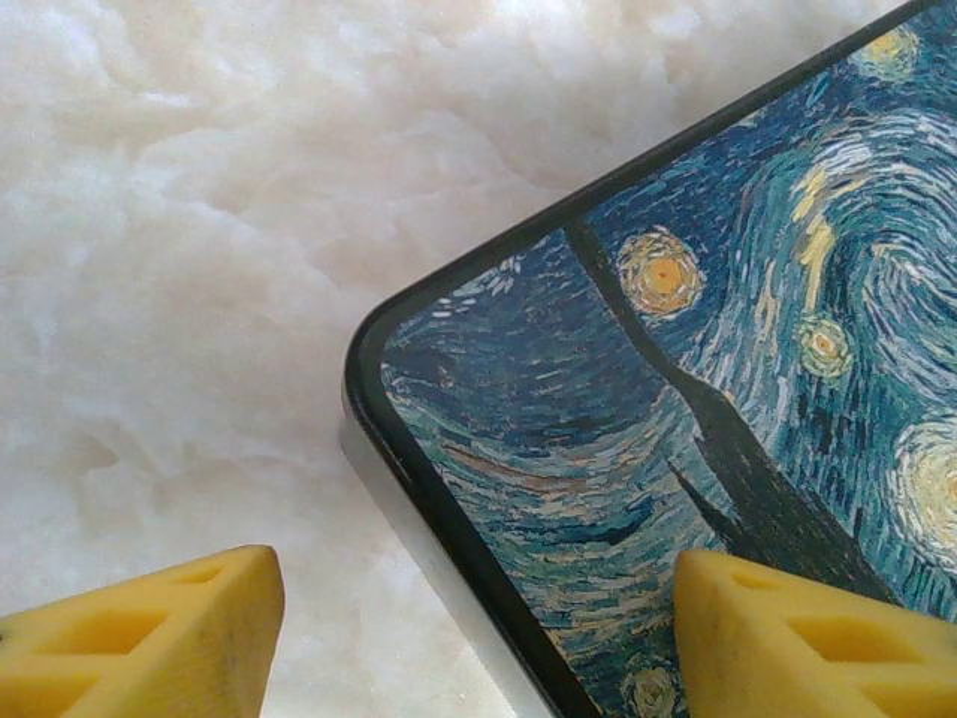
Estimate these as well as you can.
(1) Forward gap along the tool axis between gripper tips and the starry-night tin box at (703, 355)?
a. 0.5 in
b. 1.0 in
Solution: b.
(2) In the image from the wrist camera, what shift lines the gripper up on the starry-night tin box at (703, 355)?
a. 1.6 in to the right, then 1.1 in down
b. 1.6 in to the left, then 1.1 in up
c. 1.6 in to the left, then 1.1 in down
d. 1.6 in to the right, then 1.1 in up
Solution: d.
